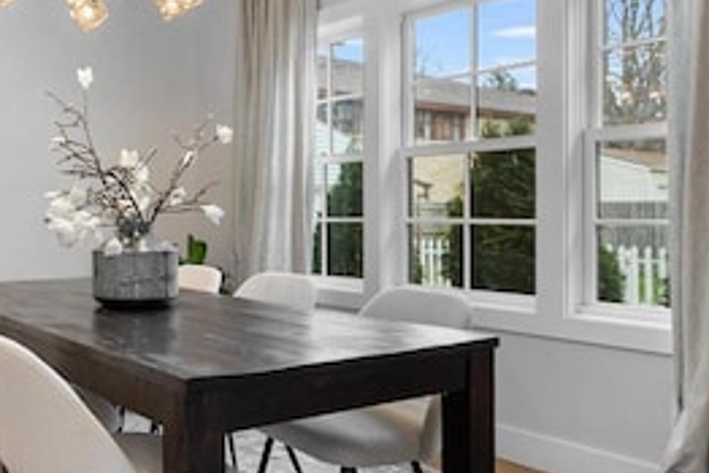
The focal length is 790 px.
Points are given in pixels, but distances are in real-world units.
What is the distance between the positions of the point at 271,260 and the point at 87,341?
8.82 ft

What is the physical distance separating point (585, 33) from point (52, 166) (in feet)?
9.56

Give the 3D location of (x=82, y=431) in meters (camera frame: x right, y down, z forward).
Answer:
(-0.49, 0.35, 1.35)

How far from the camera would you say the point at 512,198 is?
3.72 metres

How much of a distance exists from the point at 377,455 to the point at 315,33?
9.05ft

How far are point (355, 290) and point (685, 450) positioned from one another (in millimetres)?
1779

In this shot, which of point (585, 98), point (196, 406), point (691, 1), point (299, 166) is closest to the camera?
point (196, 406)

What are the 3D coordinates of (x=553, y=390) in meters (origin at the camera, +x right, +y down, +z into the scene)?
(0.75, 0.62, 3.48)

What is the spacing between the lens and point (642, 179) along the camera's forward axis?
3.37 meters

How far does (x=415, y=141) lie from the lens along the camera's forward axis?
406 cm

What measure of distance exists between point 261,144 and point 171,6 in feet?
6.44

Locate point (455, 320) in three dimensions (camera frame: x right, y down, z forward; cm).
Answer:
(27, 24, 247)

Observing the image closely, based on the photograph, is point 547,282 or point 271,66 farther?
point 271,66

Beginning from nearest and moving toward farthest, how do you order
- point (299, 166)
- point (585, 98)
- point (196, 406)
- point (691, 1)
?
point (196, 406), point (691, 1), point (585, 98), point (299, 166)

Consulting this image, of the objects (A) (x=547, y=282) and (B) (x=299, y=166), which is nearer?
(A) (x=547, y=282)

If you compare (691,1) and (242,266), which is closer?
(691,1)

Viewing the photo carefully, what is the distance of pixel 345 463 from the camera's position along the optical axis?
2103 mm

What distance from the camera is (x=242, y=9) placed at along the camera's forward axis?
4672 millimetres

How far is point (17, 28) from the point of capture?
433cm

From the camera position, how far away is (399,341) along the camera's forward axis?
1.92 meters

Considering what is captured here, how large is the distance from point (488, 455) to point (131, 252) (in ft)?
3.63

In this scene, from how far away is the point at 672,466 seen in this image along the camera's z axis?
2867mm

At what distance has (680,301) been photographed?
9.76ft
